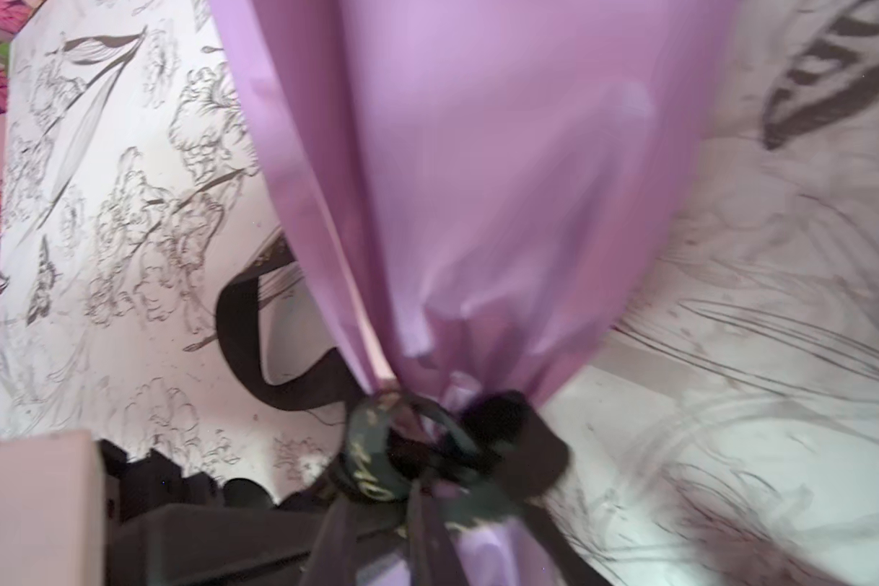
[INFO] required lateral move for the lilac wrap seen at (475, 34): right
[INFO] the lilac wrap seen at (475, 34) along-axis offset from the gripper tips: 8.2 centimetres
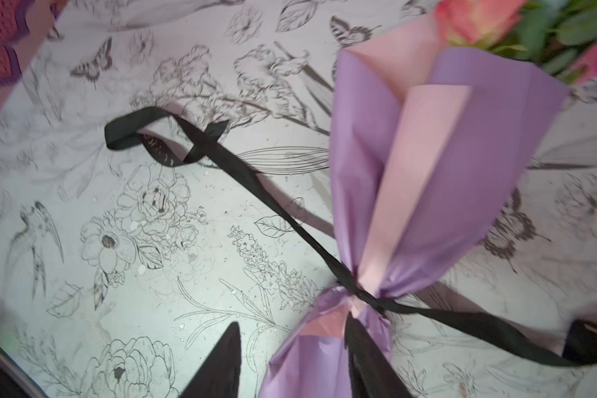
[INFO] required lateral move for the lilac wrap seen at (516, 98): right
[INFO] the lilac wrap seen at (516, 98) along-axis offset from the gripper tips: 15.0 centimetres
